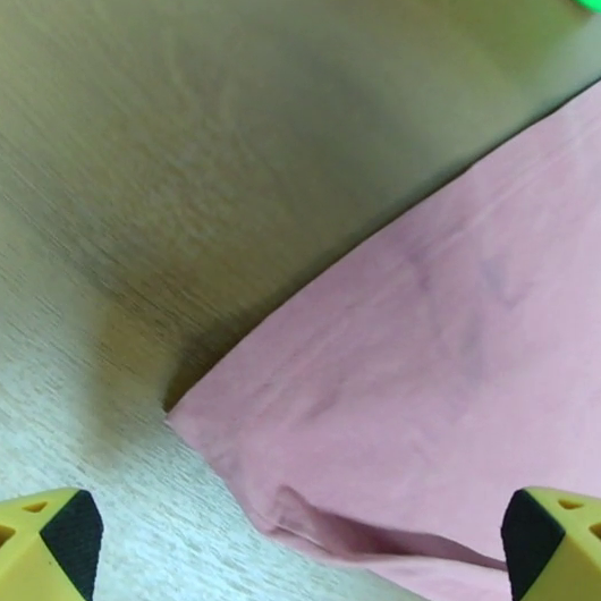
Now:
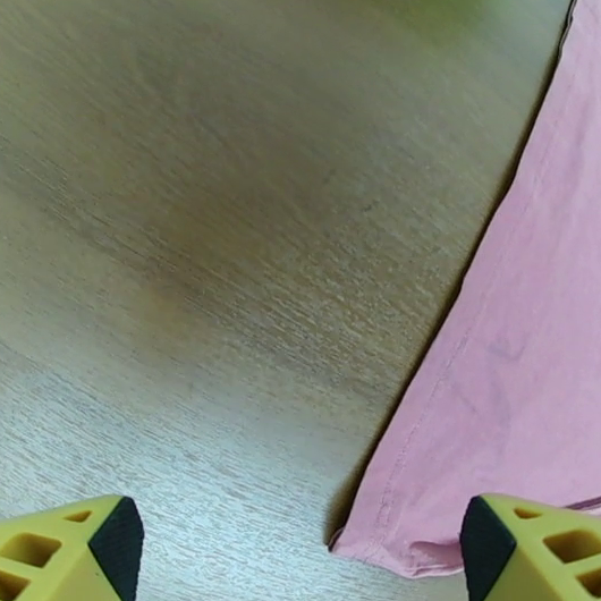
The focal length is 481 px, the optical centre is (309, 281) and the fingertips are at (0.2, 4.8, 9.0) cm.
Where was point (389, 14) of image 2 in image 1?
[461, 31]
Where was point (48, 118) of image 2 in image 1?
[56, 115]
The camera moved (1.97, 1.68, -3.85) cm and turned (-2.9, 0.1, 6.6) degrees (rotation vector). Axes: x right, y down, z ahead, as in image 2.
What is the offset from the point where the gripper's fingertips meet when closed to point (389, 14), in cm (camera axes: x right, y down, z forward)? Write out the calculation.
In image 1: (461, 31)
Lens distortion: too large to triangulate
Depth by eye ≈ 22.0 cm
Right of the camera ≈ 4.2 cm
Down from the camera ≈ -14.1 cm
Offset = (right, down, depth) - fingertips = (4.2, -14.1, 22.0) - (0.2, 4.8, 9.0) = (4.0, -18.9, 13.0) cm
Between the fingers? no
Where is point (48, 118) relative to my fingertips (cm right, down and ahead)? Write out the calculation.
In image 1: (56, 115)
Lens distortion: too large to triangulate
Depth by eye ≈ 17.1 cm
Right of the camera ≈ -11.1 cm
Down from the camera ≈ -6.9 cm
Offset = (right, down, depth) - fingertips = (-11.1, -6.9, 17.1) - (0.2, 4.8, 9.0) = (-11.3, -11.7, 8.1) cm
Between the fingers? no
